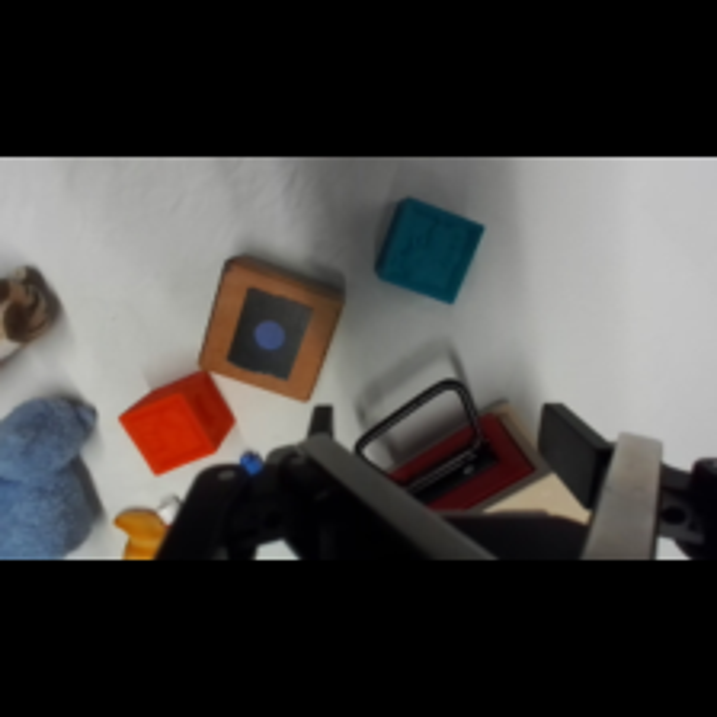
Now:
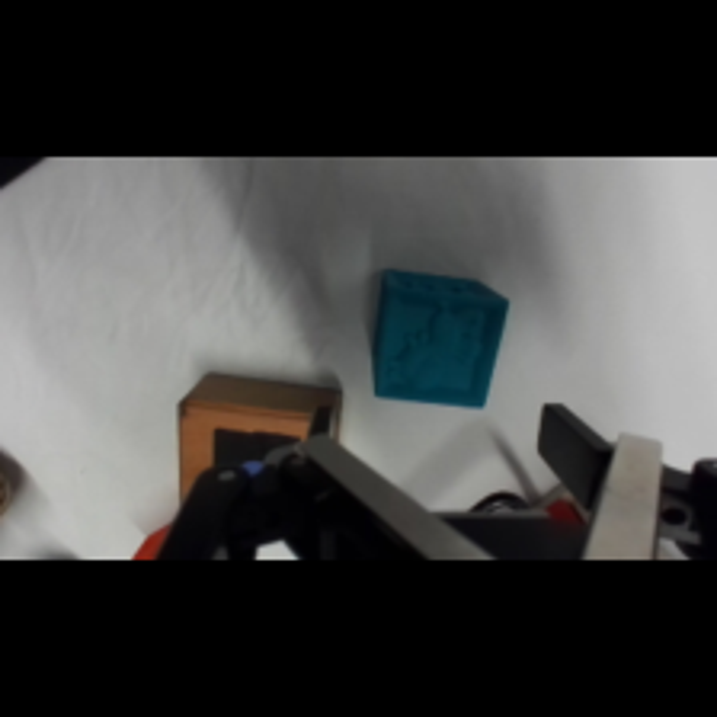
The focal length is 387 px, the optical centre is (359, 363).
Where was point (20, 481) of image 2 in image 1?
[57, 315]
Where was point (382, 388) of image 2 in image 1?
[385, 273]
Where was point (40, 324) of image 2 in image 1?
[117, 182]
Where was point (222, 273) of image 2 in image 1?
[277, 175]
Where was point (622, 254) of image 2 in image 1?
[565, 230]
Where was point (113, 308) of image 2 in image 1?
[182, 183]
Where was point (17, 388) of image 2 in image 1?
[79, 232]
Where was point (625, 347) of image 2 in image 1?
[556, 301]
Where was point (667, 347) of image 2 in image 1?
[584, 308]
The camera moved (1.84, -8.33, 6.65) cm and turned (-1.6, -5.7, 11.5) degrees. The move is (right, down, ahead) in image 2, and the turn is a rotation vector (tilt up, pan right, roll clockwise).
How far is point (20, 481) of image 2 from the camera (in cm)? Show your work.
In image 1: (57, 315)
Lens distortion: small
Without the rotation = (57, 315) rotated by (1.6, 5.7, -11.5) degrees = (110, 361)
Shift in y = 361 - 481 = -120 px
Pixels from centre = 361 - 363 = -2 px
Depth = (focal length * move down - pixels from centre * move ahead) / shift = (387 * (-8.33) - (-2) * 6.65) / (-120) = (-3223.71 - (-13.3)) / (-120) = -3210.41 / (-120) = 26.8 cm
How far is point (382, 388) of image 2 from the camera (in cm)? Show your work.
In image 1: (385, 273)
Lens distortion: small
Without the rotation = (385, 273) rotated by (1.6, 5.7, -11.5) degrees = (404, 253)
Shift in y = 253 - 388 = -135 px
Pixels from centre = 253 - 363 = -110 px
Depth = (focal length * move down - pixels from centre * move ahead) / shift = (387 * (-8.33) - (-110) * 6.65) / (-135) = (-3223.71 - (-731.5)) / (-135) = -2492.21 / (-135) = 18.5 cm
